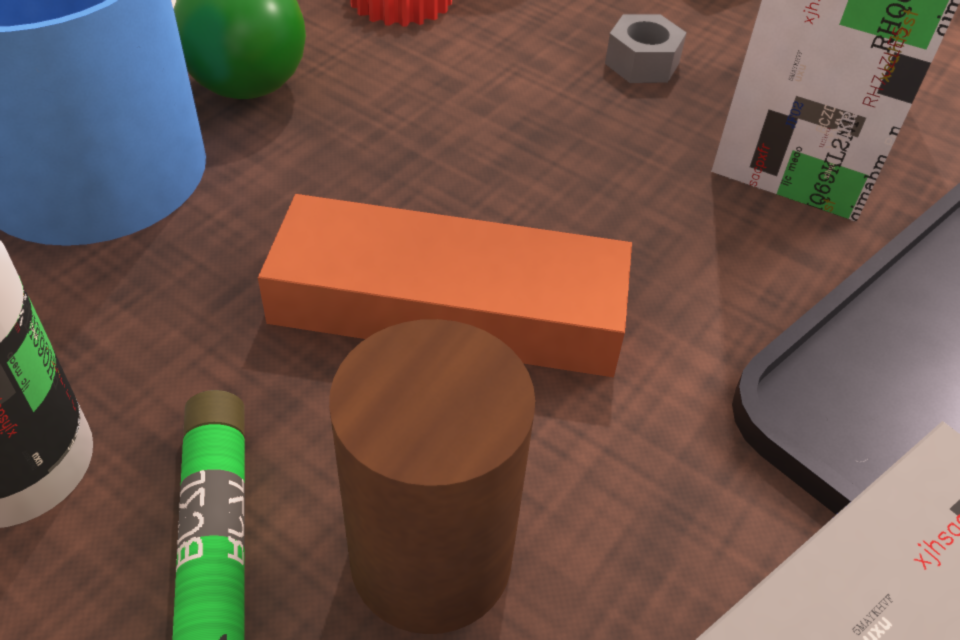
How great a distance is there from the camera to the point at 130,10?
0.311 m

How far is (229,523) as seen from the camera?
26.6 centimetres

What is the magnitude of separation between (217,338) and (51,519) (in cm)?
8.1

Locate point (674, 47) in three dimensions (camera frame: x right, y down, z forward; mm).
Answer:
(90, -127, 436)

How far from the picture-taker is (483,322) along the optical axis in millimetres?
317

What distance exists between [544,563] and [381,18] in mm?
302

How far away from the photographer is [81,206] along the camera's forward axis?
346 mm

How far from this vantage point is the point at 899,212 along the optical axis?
392mm

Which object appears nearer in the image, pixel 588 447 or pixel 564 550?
pixel 564 550

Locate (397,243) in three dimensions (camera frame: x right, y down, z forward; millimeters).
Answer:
(-29, -27, 332)

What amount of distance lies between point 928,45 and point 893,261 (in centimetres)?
8.2

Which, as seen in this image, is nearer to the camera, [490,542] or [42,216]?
[490,542]

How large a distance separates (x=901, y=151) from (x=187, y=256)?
31.1cm

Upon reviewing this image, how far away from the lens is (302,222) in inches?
13.26

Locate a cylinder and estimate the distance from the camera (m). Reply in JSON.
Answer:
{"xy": [431, 469], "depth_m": 0.207}

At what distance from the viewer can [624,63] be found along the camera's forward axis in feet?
1.451

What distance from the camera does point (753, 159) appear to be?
0.389m

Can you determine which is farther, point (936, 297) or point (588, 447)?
point (936, 297)
